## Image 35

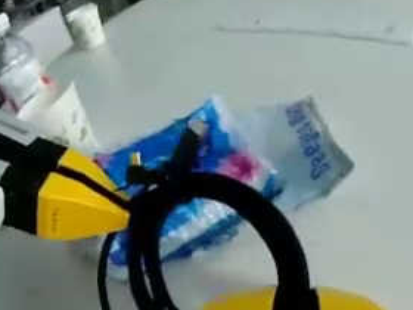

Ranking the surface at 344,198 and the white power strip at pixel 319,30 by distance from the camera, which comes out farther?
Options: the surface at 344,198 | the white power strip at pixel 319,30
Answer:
the white power strip at pixel 319,30
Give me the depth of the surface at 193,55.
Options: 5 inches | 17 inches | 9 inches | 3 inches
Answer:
17 inches
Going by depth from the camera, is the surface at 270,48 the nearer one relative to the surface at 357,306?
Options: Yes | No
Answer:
No
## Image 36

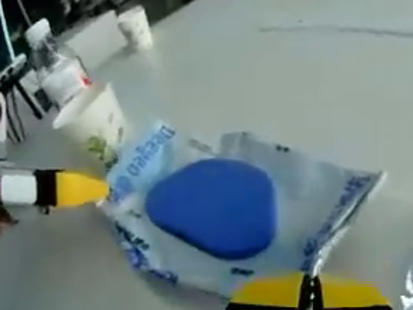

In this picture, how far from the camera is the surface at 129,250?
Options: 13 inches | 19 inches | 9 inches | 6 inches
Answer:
9 inches
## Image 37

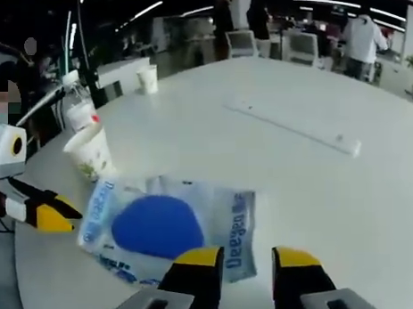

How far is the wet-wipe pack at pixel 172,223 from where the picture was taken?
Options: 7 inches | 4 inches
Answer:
7 inches
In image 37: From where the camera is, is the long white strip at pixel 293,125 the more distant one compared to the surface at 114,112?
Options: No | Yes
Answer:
No
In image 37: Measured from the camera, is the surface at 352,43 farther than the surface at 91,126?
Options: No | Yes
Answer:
Yes
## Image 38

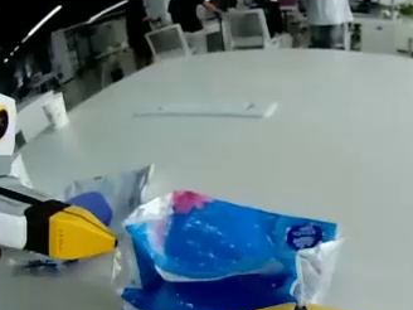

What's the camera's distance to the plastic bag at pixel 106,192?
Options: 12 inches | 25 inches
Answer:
12 inches
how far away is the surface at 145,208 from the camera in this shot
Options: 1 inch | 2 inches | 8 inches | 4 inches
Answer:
8 inches
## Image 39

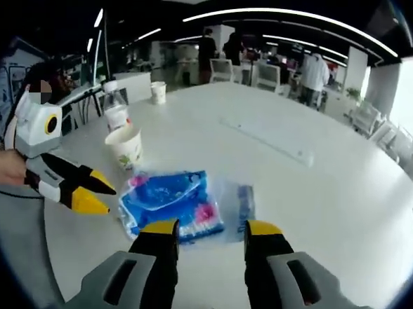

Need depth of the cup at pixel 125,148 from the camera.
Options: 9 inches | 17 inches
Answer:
9 inches
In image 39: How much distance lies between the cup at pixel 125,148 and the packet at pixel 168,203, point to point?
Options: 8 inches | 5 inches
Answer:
5 inches
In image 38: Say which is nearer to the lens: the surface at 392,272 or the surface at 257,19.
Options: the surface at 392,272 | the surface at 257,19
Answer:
the surface at 392,272
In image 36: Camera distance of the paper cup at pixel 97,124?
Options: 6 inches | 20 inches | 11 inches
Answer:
11 inches
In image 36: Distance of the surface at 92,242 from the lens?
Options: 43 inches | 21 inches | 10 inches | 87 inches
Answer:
10 inches
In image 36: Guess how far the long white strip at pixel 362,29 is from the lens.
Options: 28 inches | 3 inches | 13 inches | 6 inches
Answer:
13 inches
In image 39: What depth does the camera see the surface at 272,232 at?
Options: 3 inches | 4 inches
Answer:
3 inches
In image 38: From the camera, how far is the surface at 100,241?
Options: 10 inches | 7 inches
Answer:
7 inches
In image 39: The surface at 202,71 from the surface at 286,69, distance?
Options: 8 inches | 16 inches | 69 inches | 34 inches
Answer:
69 inches
